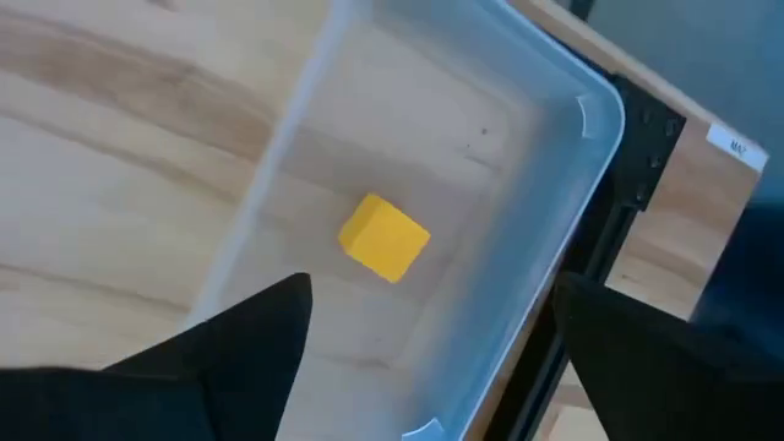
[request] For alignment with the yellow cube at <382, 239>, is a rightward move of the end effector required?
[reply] No.
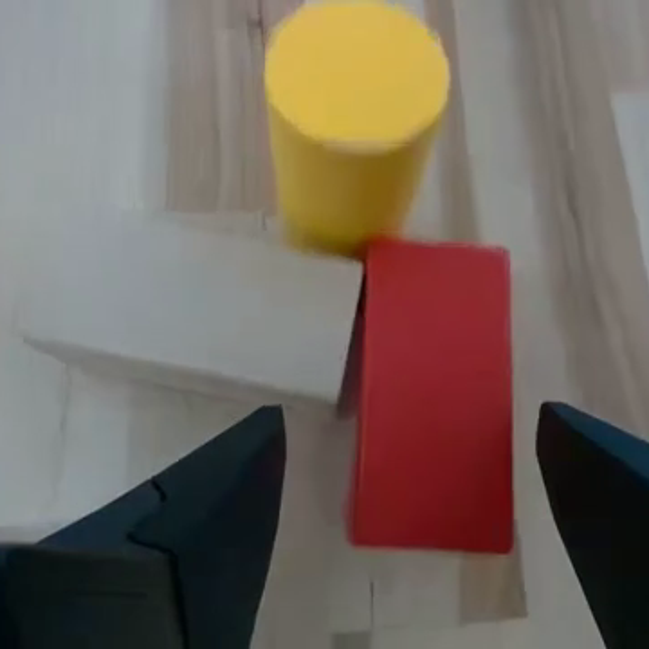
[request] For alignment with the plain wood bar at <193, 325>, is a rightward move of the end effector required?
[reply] No.
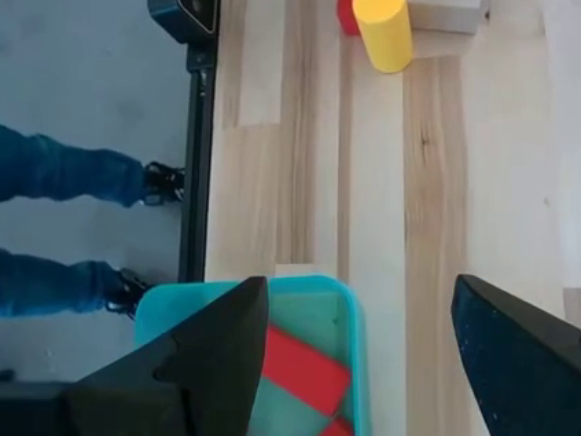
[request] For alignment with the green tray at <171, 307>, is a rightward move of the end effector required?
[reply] No.
